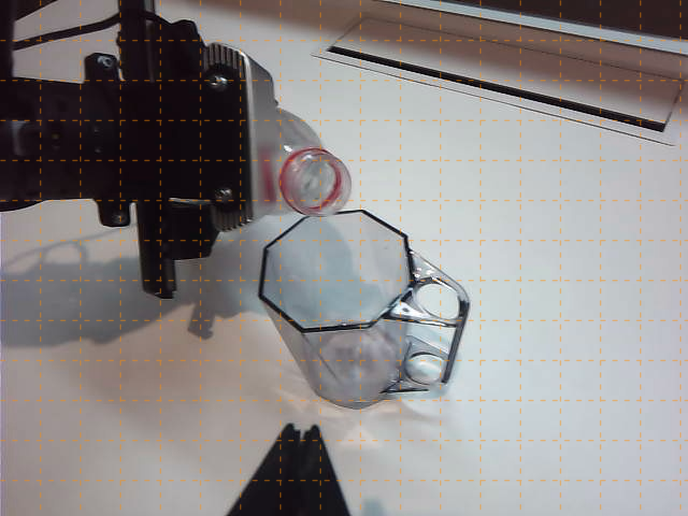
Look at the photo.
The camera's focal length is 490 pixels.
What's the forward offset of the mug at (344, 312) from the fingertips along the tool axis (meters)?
about 0.196 meters
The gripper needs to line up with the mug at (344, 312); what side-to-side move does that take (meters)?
right by 0.001 meters
